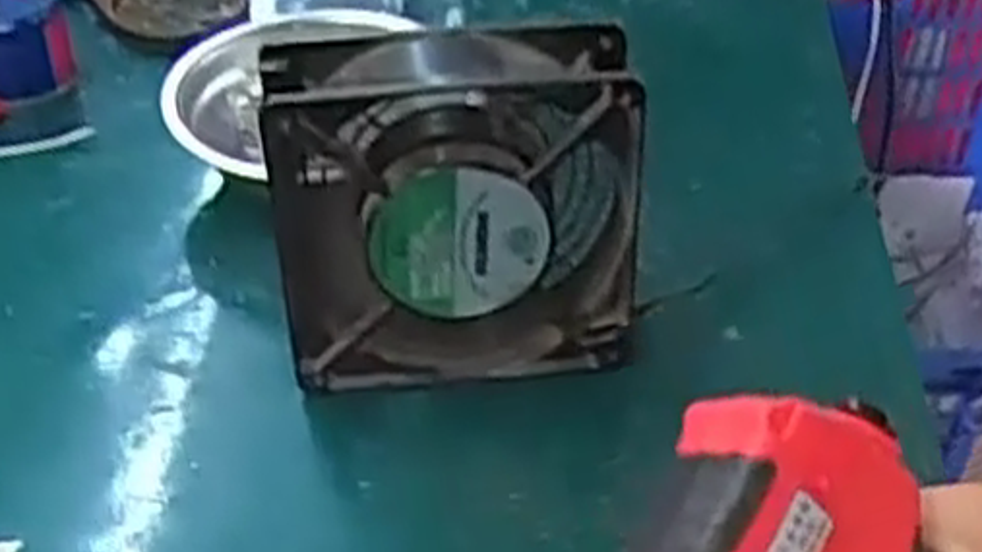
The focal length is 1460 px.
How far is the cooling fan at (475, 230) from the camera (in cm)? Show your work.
Edge pixels: (271, 205), (640, 205)
Real size ≈ 12.7 cm
Size in the image = 640 − 271 = 369 px
Depth = focal length × real size ÷ size in the image = 1460 × 12.7 ÷ 369 = 50.2 cm
